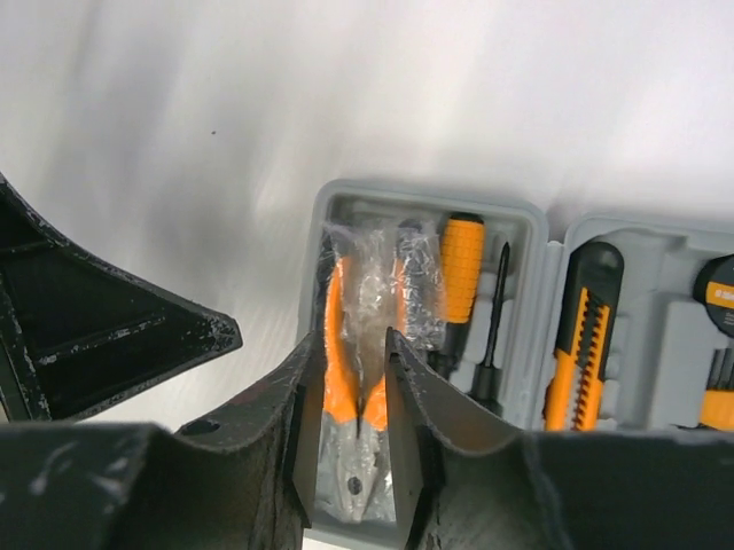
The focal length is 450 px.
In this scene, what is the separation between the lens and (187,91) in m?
0.272

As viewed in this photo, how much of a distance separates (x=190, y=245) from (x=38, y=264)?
124 millimetres

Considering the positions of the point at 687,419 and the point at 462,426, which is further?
the point at 687,419

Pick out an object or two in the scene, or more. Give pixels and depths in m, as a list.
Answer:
- case (315, 252): 0.241 m
- screwdriver (460, 269): 0.231 m
- plastic-wrapped pliers (365, 275): 0.235 m
- orange knife (580, 345): 0.226 m

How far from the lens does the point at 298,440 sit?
80 millimetres

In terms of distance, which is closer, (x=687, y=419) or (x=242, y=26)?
(x=687, y=419)

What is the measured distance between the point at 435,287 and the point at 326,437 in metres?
0.108

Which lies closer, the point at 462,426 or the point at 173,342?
the point at 462,426

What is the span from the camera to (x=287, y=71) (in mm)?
262

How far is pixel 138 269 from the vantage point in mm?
285

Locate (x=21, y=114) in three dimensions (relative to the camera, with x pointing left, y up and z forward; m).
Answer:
(0.227, 0.108, 0.291)

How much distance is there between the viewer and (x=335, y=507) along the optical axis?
0.860ft

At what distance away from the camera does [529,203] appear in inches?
8.81

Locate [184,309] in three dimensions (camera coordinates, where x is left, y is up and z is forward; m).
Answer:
(0.077, -0.013, 0.188)

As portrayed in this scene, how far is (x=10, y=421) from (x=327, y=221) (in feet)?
0.512

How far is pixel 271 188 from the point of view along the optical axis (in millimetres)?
268

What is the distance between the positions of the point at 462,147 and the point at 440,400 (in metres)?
0.191

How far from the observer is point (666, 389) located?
0.223 meters
